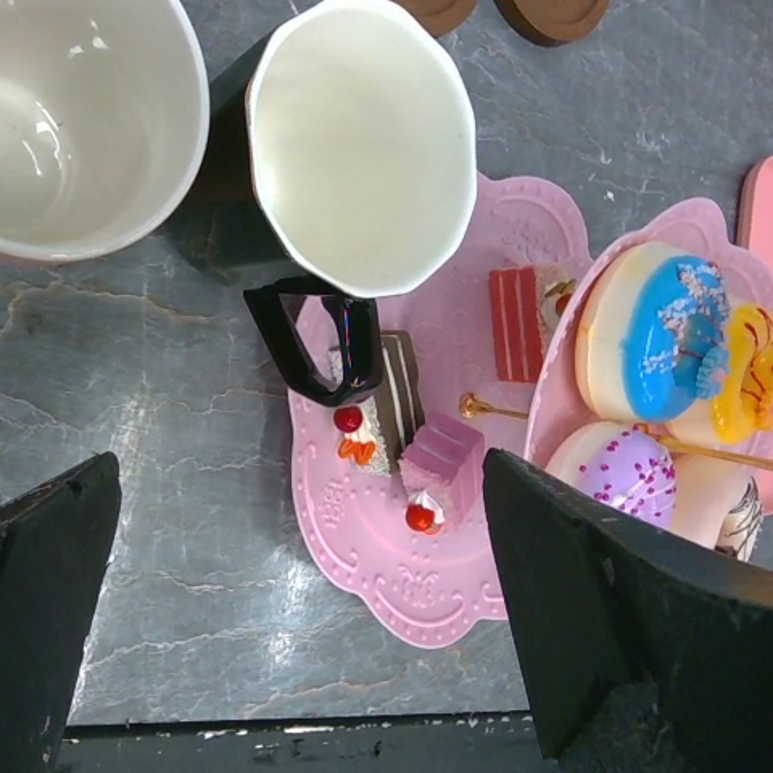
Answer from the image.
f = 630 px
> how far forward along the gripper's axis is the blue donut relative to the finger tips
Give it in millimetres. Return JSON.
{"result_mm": 70}
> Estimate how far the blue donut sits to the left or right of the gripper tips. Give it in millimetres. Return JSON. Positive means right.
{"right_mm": 132}
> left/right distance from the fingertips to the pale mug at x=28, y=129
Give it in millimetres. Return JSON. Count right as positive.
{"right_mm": -99}
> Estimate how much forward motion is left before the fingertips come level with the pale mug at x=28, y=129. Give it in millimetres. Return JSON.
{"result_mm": 138}
